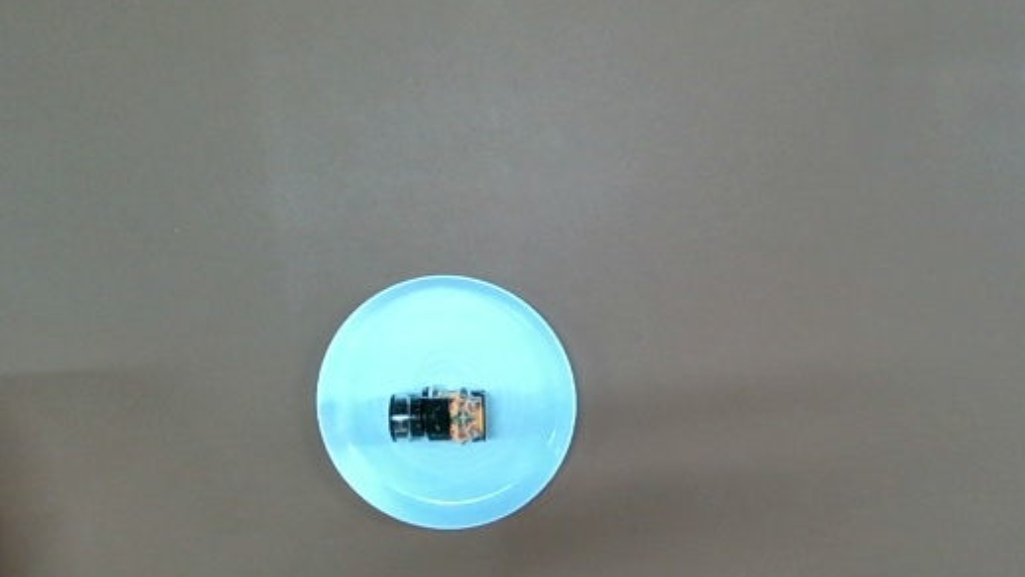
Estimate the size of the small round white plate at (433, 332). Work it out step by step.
Physical span ≈ 18.4 cm
Edge pixels: (318, 402), (575, 402)
Span in pixels = 575 − 318 = 257 px
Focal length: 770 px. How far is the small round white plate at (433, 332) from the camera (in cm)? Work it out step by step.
Depth = focal length × physical span ÷ span in pixels = 770 × 18.4 ÷ 257 = 55.1 cm
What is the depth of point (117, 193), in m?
0.53
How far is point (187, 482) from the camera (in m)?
0.56
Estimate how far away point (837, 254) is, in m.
0.56
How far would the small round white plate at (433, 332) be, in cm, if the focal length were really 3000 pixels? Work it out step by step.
Depth = focal length × physical span ÷ span in pixels = 3000 × 18.4 ÷ 257 = 214.8 cm
